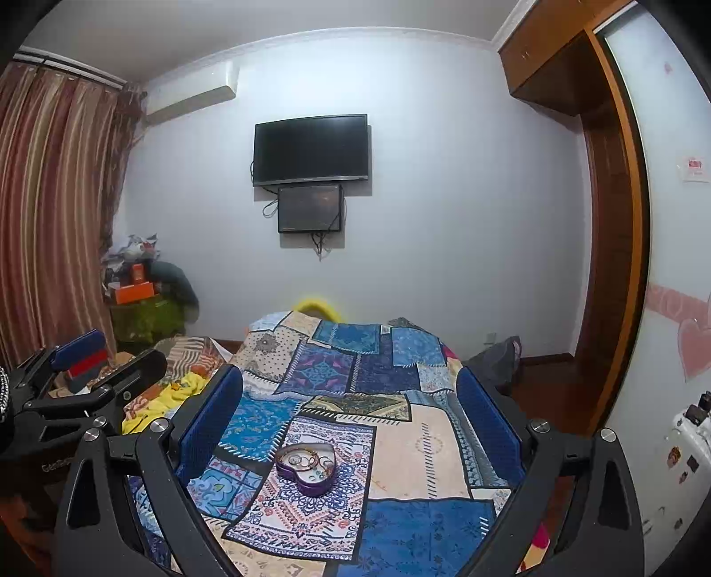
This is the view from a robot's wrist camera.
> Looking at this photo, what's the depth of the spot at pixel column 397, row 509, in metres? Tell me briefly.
I'd say 0.30 meters.
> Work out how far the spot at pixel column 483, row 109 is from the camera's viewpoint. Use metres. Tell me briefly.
Approximately 1.39 meters.
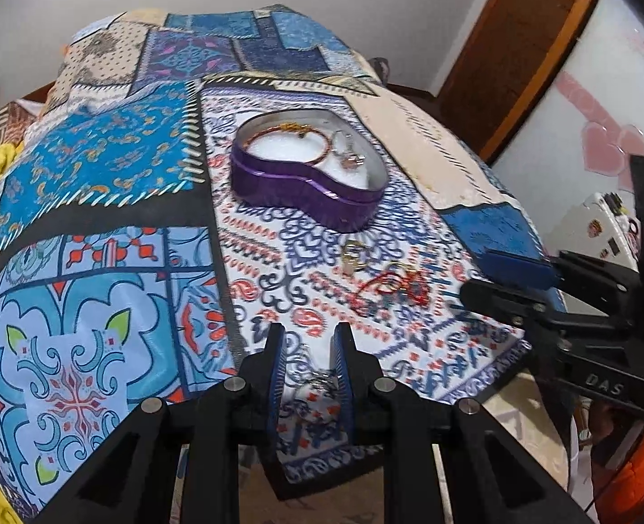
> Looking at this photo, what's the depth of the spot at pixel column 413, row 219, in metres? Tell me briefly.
I'd say 0.19 meters.
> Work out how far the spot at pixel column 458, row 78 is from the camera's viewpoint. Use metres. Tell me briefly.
Approximately 1.53 meters.
